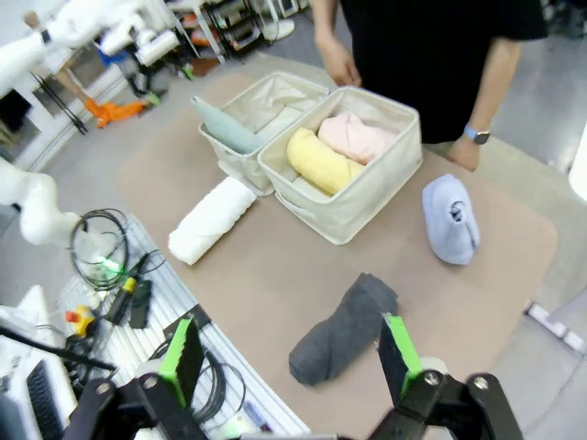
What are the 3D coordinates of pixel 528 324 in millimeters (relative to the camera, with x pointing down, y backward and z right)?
(442, -1204, 1057)

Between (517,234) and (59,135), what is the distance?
15.037ft

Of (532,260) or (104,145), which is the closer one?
(532,260)

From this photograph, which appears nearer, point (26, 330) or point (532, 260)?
point (532, 260)

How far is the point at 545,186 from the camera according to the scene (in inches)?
58.99

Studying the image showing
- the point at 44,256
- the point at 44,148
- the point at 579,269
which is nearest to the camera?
the point at 579,269

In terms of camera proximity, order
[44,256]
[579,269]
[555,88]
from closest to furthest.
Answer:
[579,269] < [555,88] < [44,256]

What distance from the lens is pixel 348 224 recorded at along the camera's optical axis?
24.09 inches

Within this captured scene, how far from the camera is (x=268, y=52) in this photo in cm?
287.2

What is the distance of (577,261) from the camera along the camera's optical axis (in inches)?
49.17

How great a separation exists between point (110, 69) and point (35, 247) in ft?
7.493

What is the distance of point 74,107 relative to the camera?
337.1 centimetres

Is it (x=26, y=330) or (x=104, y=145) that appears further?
(x=104, y=145)

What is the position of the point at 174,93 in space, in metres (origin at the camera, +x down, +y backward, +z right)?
(-1.348, -3.030, -1.206)

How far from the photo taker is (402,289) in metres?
0.574

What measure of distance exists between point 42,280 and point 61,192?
3.347ft

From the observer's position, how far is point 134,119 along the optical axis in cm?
302.8

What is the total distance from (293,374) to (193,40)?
11.412 ft

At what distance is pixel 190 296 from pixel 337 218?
0.504 metres

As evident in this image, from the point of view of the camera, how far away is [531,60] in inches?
78.66

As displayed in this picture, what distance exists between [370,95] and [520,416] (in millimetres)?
1396

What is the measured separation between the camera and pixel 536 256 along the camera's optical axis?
1.695 feet

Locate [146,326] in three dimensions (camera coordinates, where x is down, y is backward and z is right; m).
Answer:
(0.284, -0.862, -0.423)
